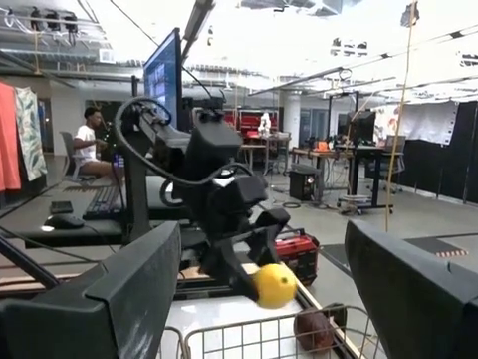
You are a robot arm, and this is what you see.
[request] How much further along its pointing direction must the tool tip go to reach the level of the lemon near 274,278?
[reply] About 8.9 in, forward only.
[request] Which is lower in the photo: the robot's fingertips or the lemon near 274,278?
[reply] In the photo, the lemon near 274,278 appears lower than the robot's fingertips.
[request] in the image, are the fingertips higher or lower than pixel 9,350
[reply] The fingertips are higher in the image.
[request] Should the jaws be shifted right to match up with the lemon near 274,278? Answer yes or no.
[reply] yes
